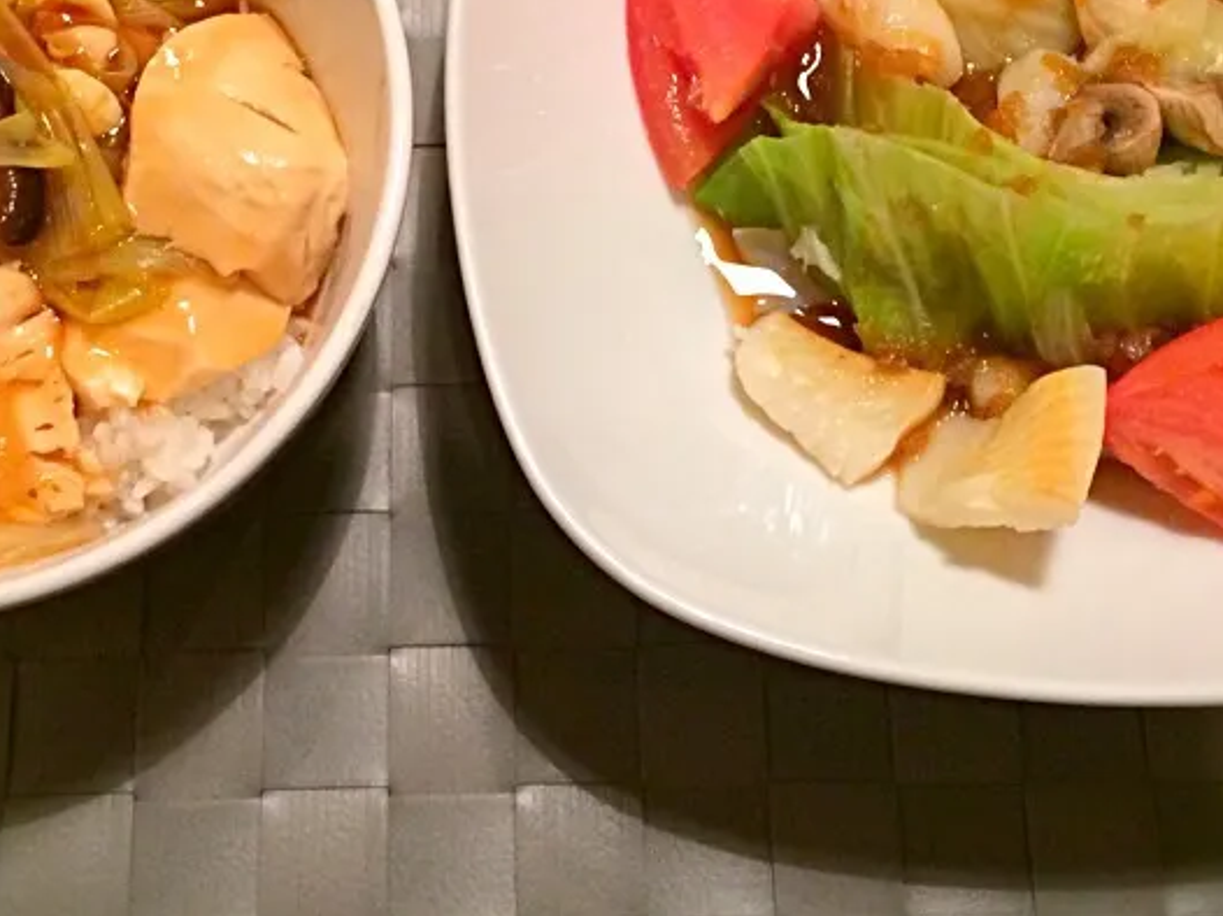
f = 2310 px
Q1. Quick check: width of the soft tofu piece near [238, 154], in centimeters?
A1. 3.4

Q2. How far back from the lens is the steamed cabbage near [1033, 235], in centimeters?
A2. 38.0

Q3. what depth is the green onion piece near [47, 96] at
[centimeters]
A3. 36.3

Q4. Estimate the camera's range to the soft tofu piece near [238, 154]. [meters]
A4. 0.351

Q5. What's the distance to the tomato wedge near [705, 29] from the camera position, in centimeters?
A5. 39.1

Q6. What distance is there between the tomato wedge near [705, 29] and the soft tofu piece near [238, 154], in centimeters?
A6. 8.7

